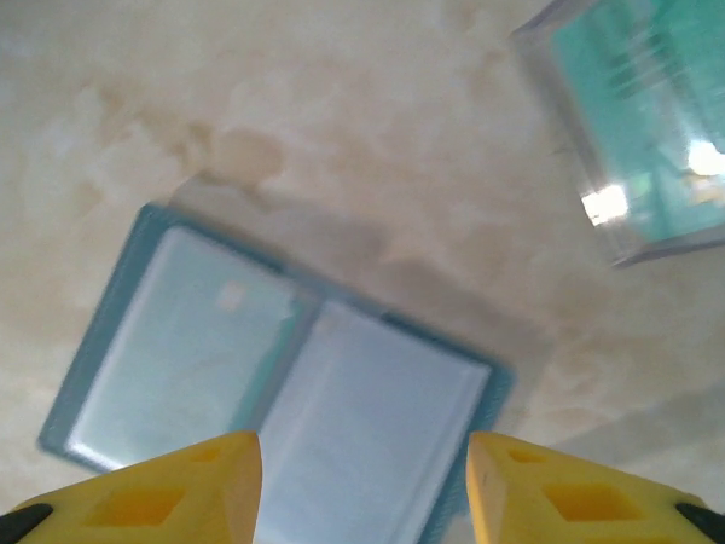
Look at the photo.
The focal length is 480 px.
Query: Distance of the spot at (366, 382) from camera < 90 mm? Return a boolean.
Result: false
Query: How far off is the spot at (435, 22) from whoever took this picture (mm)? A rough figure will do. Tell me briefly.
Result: About 191 mm.
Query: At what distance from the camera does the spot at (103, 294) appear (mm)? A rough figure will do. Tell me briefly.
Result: Approximately 183 mm.
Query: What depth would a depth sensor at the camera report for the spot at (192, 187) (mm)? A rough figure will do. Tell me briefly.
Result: Estimated at 186 mm.
